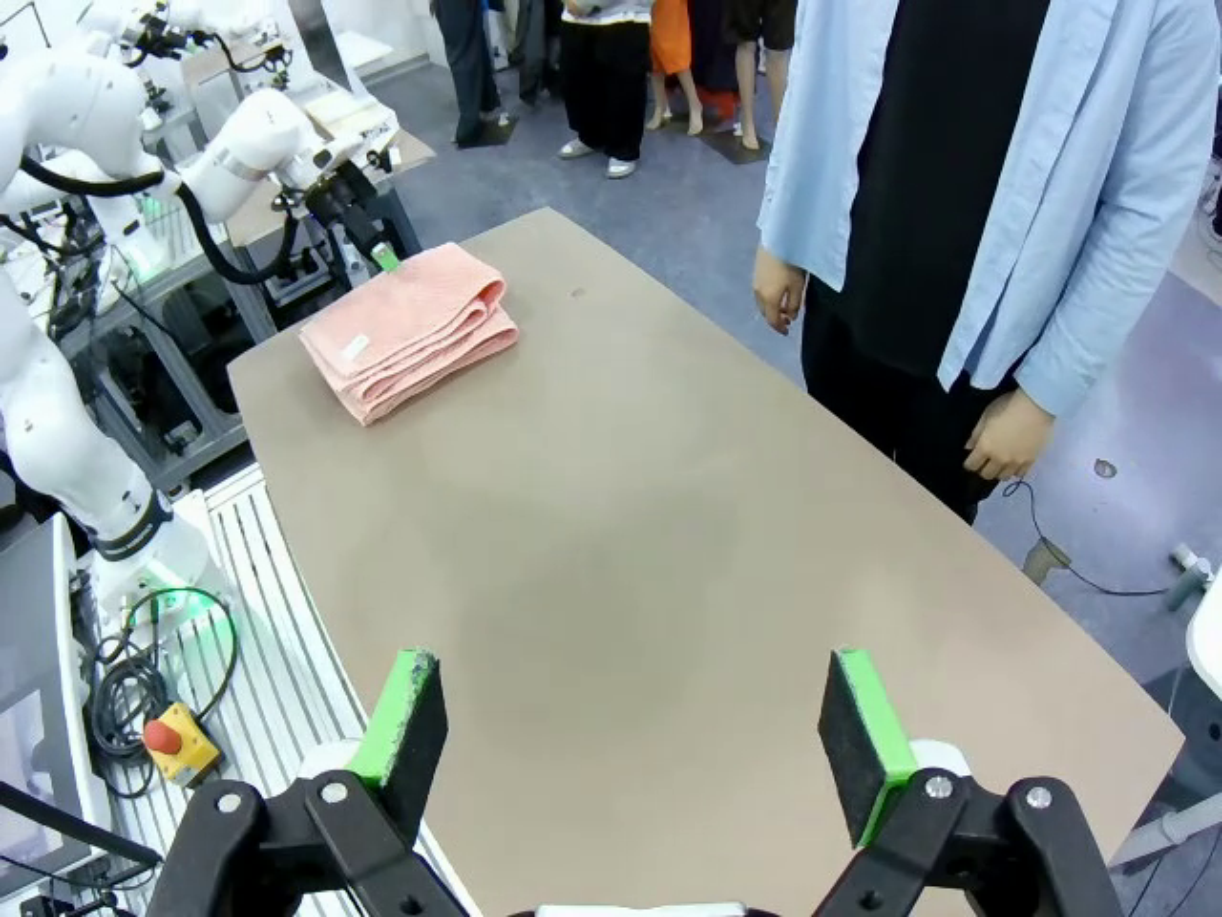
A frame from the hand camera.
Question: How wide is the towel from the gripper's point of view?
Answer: For the towel, the width is 0.270 meters.

